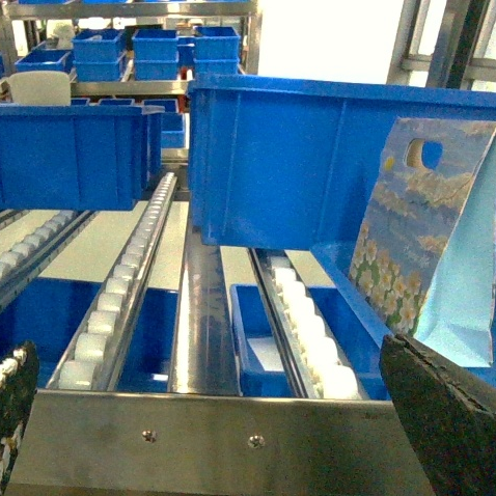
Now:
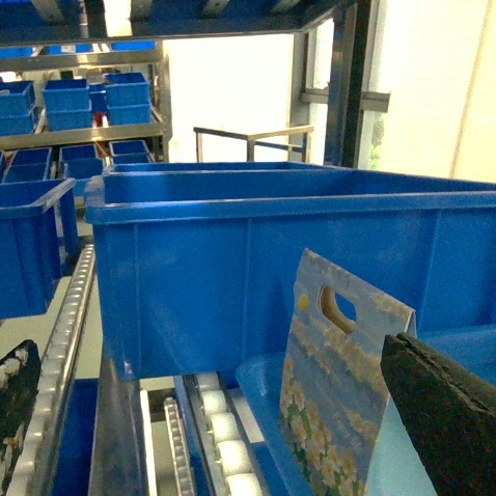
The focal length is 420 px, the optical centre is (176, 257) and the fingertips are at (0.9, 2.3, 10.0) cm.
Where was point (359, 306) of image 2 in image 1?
[447, 142]
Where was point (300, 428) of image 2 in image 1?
[368, 279]
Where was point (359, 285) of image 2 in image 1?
[449, 124]
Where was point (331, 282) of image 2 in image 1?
[421, 134]
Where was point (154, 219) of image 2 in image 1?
[257, 89]
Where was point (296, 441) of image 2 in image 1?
[362, 292]
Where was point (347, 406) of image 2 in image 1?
[419, 234]
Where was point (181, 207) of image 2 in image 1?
[283, 81]
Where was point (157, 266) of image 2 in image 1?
[252, 137]
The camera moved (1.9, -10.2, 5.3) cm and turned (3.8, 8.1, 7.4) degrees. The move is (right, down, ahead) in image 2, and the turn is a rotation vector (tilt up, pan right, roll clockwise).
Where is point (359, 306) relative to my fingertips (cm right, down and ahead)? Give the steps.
Same point in image 1: (447, 142)
Lens distortion: small
Corrected for the turn = (447, 142) rotated by (-3.8, -8.1, -7.4) degrees = (353, 151)
Shift in y = 151 - 306 = -155 px
Pixels from centre = 151 - 257 = -106 px
Depth = (focal length * move down - pixels from centre * move ahead) / shift = (420 * (-10.2) - (-106) * 5.3) / (-155) = (-4284 - (-561.8)) / (-155) = -3722.2 / (-155) = 24.0 cm
Right of the camera = (x - centre x) * depth / focal length = (359 - 176) * 24.0 / 420 = 10.5 cm
Down from the camera = (y - centre y) * depth / focal length = (306 - 257) * 24.0 / 420 = 2.8 cm
Offset = (right, down, depth) - fingertips = (10.5, 2.8, 24.0) - (0.9, 2.3, 10.0) = (9.6, 0.5, 14.0) cm
Between the fingers? no
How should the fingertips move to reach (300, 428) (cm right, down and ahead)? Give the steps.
Same point in image 1: (368, 279)
Lens distortion: small
Corrected for the turn = (368, 279) rotated by (-3.8, -8.1, -7.4) degrees = (304, 285)
Shift in y = 285 - 428 = -143 px
Pixels from centre = 285 - 257 = 28 px
Depth = (focal length * move down - pixels from centre * move ahead) / shift = (420 * (-10.2) - 28 * 5.3) / (-143) = (-4284 - 148.4) / (-143) = -4432.4 / (-143) = 31.0 cm
Right of the camera ≈ 9.3 cm
Down from the camera ≈ 12.7 cm
Offset = (right, down, depth) - fingertips = (9.3, 12.7, 31.0) - (0.9, 2.3, 10.0) = (8.4, 10.4, 21.0) cm
Between the fingers? no
